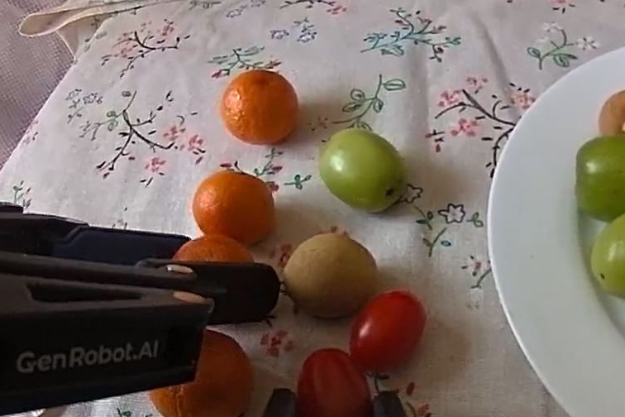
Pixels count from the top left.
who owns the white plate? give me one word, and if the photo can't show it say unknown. unknown
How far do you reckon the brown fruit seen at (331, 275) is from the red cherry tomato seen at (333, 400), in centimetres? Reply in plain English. approx 5.6 cm
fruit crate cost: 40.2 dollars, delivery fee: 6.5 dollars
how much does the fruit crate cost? the fruit crate costs 40.2 dollars.
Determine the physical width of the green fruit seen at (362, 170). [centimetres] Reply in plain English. 3.3 cm wide.
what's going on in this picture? a black gripper is reaching in among small orange, green, brown and red fruits on a table, with a white plate off to the right.
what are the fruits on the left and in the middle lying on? they're lying on a light cloth with a floral pattern.
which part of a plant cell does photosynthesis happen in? the chloroplast
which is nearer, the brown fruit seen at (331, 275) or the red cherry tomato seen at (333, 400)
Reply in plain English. The red cherry tomato, I think.
